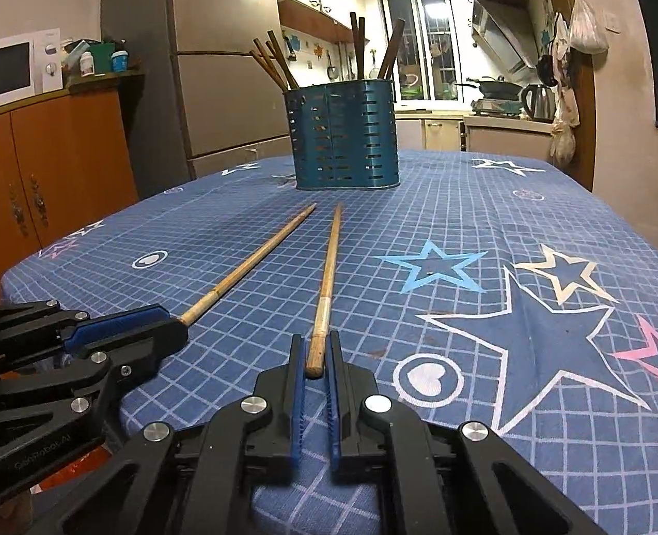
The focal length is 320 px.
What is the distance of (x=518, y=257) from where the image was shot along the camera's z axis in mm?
191

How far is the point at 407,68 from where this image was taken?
291.5cm

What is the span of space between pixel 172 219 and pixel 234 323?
0.921 feet

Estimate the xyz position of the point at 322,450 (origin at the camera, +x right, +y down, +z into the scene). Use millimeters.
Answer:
(-1, 59, 90)

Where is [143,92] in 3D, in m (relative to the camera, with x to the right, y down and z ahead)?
(-0.647, -0.616, 0.855)

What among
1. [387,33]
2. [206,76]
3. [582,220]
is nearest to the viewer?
[582,220]

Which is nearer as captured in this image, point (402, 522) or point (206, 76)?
point (402, 522)

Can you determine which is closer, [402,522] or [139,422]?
[402,522]

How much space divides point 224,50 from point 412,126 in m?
2.253

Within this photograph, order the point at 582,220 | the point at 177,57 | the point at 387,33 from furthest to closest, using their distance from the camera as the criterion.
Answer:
the point at 387,33 > the point at 177,57 > the point at 582,220

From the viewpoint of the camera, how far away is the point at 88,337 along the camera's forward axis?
0.115 metres

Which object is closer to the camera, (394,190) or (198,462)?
(198,462)

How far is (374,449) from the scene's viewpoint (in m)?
0.069

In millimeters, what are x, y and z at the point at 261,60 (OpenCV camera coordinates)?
(-89, -279, 357)

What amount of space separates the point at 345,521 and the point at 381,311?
105 mm

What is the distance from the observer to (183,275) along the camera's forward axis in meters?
0.220

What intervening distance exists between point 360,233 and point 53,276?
330mm

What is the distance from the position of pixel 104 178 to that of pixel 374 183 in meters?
0.910

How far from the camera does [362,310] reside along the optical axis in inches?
6.33

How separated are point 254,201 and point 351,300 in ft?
0.905

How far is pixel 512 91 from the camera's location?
157.5cm

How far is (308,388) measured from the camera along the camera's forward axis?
0.380 feet

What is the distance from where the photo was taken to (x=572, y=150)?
977 millimetres
